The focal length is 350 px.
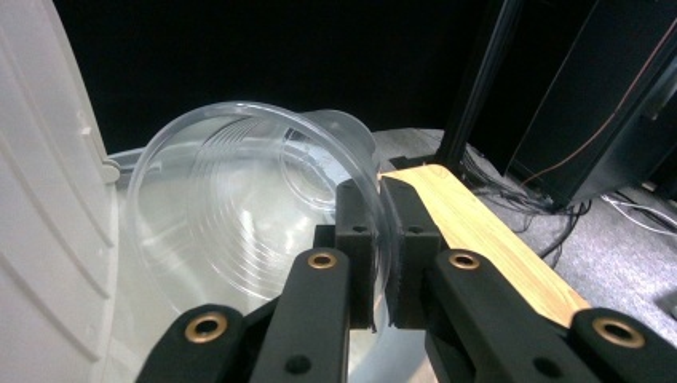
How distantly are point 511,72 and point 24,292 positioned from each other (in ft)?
5.30

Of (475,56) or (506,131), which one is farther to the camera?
(506,131)

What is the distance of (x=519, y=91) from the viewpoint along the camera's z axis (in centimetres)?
142.3

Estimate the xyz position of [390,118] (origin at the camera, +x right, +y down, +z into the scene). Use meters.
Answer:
(0.242, -0.330, 1.595)

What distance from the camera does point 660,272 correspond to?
4.404ft

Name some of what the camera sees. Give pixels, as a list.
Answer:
- cup (240, 208)

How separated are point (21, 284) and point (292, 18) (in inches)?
47.21

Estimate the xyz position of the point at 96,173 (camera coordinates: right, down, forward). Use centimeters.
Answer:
(-13.8, -1.0, 19.7)

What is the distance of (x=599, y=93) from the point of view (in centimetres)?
121.8

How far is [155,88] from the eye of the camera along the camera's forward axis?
111.4cm

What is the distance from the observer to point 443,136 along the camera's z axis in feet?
5.31

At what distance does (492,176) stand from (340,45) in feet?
3.08

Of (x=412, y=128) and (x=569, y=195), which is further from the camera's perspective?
(x=412, y=128)

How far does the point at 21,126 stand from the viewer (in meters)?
0.13

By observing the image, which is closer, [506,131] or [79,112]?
[79,112]

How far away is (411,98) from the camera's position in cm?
156.2

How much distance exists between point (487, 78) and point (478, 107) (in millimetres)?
130

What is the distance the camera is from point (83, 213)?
169 mm
